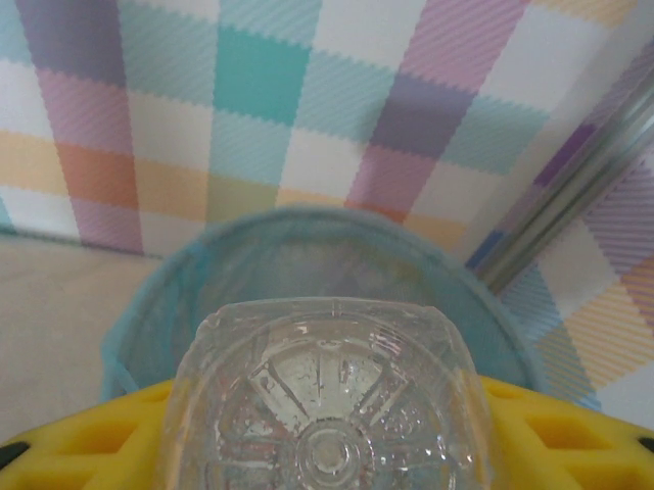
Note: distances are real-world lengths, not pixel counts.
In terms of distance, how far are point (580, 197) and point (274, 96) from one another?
14.68 inches

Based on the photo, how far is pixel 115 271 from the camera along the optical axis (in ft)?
1.823

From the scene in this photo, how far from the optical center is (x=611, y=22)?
1.180 ft

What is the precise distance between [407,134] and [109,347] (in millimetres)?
361

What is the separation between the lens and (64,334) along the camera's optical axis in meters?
0.482

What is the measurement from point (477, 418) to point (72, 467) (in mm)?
67

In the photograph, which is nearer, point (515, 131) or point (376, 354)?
point (376, 354)

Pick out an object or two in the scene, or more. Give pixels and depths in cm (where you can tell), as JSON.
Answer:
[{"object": "clear bottle", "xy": [327, 392]}, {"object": "bin", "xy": [144, 338], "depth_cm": 21.8}]

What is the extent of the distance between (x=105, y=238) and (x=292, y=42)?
0.393 meters

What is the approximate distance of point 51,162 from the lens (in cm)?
48.0

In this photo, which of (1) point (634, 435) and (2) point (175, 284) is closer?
(1) point (634, 435)

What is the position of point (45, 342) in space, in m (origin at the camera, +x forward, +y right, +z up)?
(0.470, -0.327, -0.114)

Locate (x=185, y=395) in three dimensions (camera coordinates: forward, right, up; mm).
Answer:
(78, -27, -29)

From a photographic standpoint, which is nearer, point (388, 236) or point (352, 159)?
point (388, 236)

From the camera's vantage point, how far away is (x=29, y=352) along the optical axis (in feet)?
1.505

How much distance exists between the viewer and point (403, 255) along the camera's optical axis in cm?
34.2

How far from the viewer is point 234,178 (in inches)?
19.48

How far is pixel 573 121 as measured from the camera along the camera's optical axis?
43.3 centimetres
